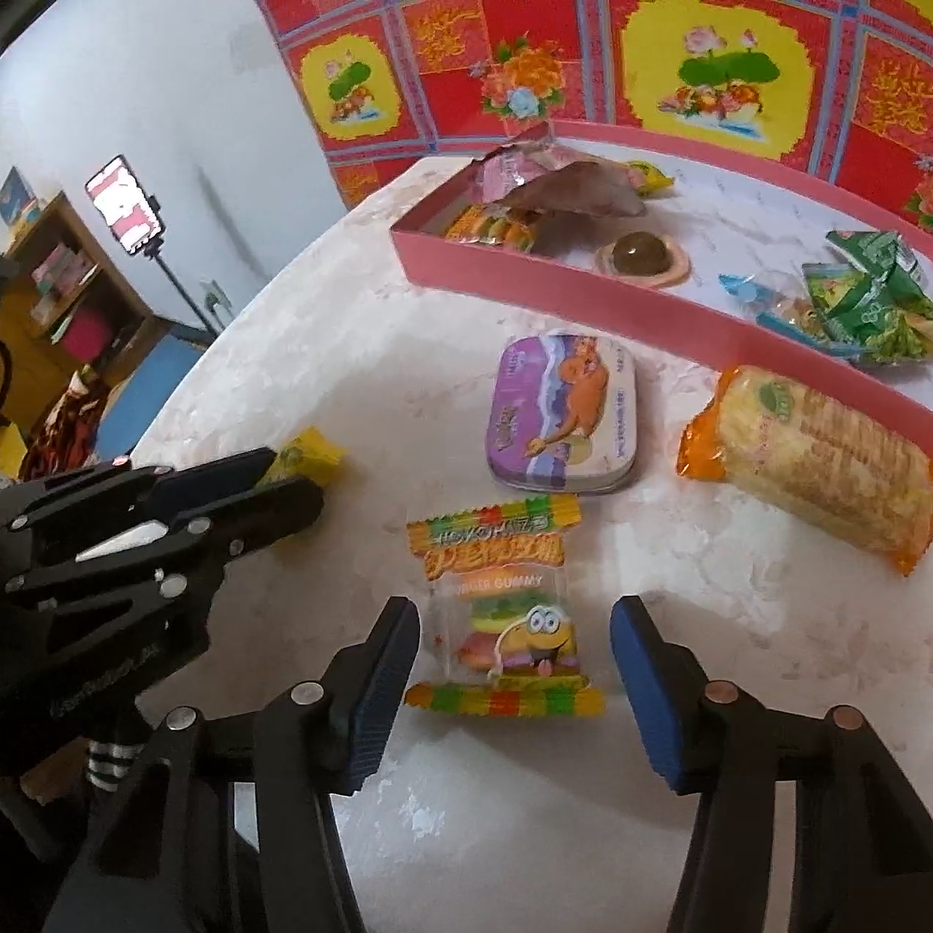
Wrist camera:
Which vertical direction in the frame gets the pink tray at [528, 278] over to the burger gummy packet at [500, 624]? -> down
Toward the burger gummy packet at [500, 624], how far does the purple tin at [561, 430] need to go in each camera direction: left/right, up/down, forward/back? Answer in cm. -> left: 2 cm, down: 5 cm, back: 3 cm
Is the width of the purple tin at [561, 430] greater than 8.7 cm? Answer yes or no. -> no
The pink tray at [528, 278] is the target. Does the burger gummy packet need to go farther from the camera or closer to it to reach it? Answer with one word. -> farther
